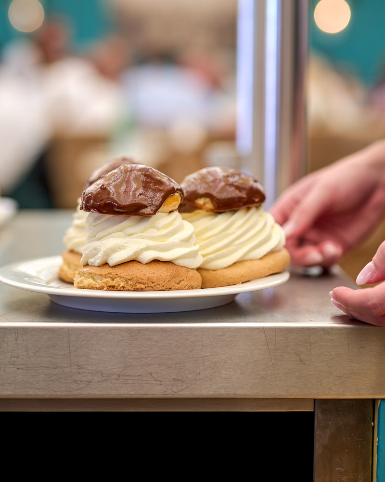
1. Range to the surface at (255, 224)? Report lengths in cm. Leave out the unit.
68.6
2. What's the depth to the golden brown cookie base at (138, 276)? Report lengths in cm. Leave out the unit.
59.1
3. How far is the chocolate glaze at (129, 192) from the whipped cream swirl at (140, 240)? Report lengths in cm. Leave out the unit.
3.6
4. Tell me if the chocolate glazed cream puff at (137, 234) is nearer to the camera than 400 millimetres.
Nope
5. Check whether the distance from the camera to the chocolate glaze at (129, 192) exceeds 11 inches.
Yep
